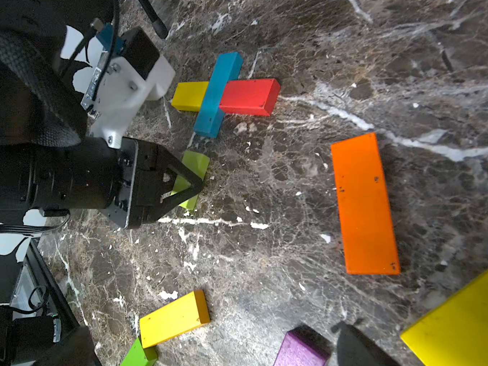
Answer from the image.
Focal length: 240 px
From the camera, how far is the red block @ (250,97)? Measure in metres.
That's 0.243 metres.
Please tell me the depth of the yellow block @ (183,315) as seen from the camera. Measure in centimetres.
Depth: 24.0 centimetres.
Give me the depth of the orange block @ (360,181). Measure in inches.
About 6.5 inches.
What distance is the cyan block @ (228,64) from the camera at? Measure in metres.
About 0.274 metres.
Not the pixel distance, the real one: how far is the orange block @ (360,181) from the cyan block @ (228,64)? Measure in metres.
About 0.189 metres apart.
